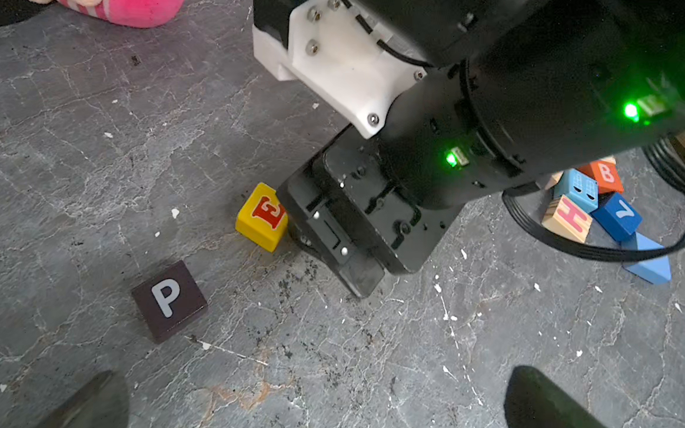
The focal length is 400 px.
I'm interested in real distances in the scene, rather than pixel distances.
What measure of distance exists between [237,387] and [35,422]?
0.093 metres

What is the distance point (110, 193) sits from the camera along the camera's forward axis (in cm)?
23.6

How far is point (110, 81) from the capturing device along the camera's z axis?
265 mm

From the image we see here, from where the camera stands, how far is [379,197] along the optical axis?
0.586ft

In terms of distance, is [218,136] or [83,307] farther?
[218,136]

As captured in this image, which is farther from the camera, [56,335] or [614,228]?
[614,228]

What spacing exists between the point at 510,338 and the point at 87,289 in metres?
0.270

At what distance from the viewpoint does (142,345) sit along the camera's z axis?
21.2cm

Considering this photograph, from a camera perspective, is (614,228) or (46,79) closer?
(46,79)

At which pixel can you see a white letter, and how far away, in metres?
[603,176], 0.372 metres

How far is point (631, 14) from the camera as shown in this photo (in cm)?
9.4

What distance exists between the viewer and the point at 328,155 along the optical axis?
17.1cm

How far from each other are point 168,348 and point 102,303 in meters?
0.043

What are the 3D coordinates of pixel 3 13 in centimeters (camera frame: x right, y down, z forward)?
(-22.3, -12.4, 23.5)

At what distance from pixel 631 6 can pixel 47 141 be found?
0.955 feet

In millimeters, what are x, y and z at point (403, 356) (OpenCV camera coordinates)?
(37, 81, 258)

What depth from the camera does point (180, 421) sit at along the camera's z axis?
206 millimetres

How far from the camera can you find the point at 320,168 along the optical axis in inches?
6.83
